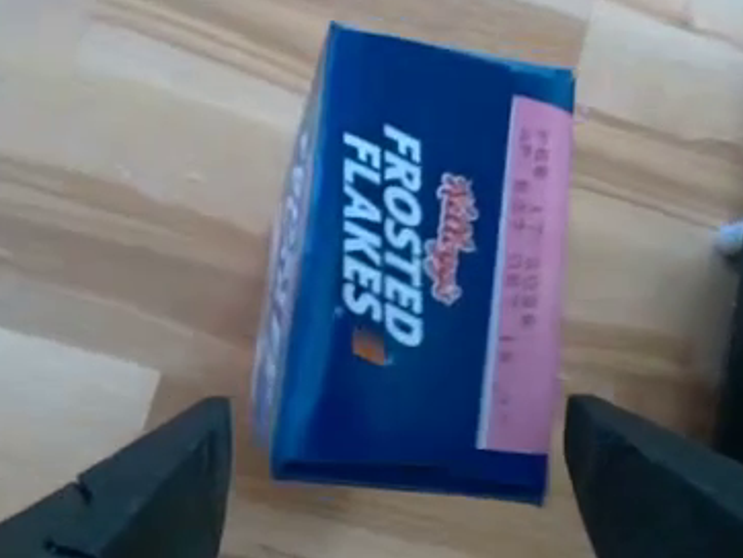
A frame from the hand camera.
Relative to where the jaws point in the wrist view, the box located at (427, 257) is 1.1 inches up.
